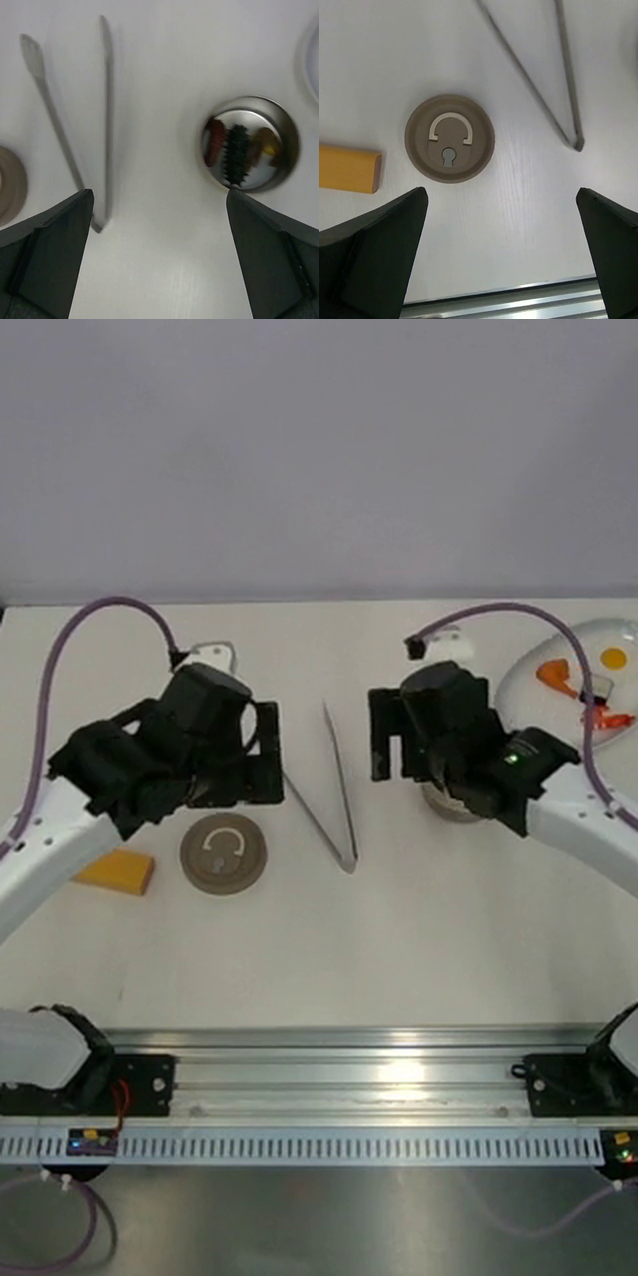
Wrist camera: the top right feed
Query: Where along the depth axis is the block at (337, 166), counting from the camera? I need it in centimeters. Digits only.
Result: 31.0
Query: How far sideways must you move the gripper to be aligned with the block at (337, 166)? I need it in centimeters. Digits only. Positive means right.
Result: -20.4
